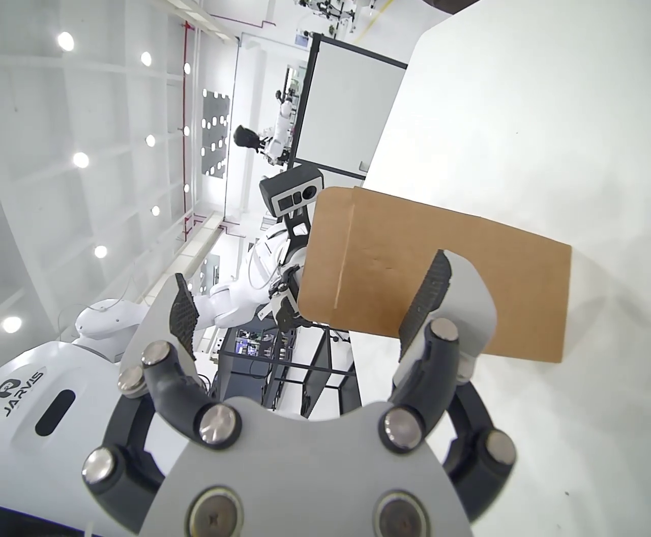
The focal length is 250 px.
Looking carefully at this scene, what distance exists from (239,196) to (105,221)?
283.4cm

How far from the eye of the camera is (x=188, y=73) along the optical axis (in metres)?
5.429

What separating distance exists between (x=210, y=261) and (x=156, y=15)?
5.156 metres

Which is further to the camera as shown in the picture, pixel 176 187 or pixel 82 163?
pixel 176 187

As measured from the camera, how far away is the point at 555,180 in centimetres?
17.6

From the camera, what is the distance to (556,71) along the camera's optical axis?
18.3 cm

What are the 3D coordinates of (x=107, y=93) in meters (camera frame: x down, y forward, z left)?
(-2.854, 3.879, 3.550)

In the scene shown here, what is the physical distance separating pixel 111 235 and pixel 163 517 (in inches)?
227.51

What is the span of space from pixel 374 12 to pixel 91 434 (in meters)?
4.708

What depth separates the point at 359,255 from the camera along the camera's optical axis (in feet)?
0.445

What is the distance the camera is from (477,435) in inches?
2.69

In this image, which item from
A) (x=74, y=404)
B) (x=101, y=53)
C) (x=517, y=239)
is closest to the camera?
(x=517, y=239)

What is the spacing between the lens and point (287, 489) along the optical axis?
4.9cm

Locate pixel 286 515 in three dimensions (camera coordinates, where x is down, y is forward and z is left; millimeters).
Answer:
(51, 46, 6)

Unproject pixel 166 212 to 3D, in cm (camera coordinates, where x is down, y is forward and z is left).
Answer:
(-112.4, 564.5, 351.3)

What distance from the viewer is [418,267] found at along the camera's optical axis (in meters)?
0.138

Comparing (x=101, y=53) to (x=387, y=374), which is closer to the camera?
(x=387, y=374)

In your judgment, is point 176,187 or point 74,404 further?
point 176,187

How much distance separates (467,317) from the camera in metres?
0.080

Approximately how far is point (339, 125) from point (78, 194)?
4908 mm

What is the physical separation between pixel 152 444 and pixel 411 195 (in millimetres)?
568

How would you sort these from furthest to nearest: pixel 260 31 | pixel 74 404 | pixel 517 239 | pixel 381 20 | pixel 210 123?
pixel 210 123 > pixel 260 31 > pixel 381 20 > pixel 74 404 > pixel 517 239

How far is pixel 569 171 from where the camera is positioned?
0.165 m
